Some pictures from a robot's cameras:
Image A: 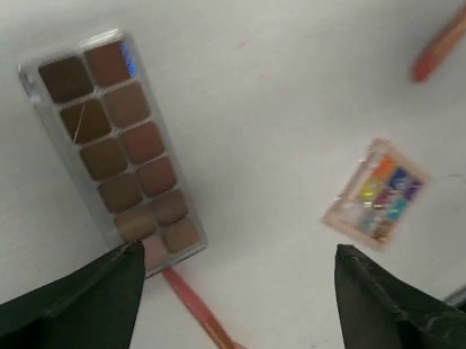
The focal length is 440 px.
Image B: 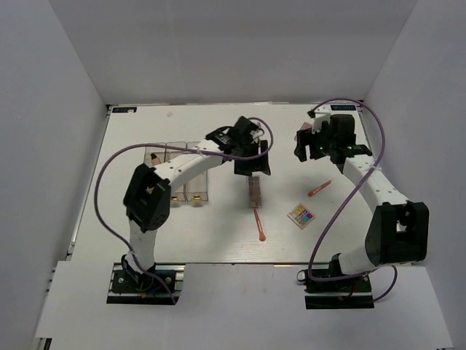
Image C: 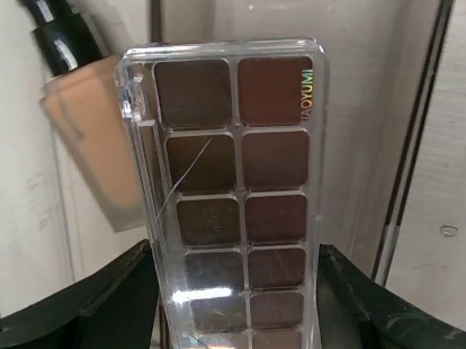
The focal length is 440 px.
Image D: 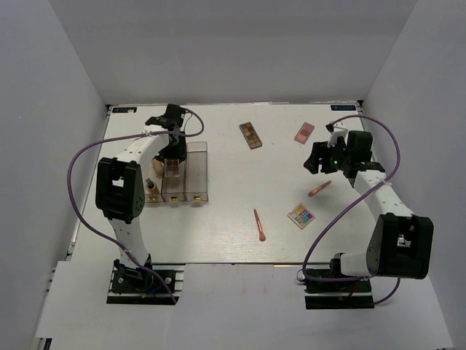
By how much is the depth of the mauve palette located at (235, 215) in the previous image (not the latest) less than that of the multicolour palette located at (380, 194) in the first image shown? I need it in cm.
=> 19.6
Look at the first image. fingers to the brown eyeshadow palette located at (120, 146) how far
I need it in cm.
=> 10.6
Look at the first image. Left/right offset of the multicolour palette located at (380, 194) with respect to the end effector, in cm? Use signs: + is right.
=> 9.8
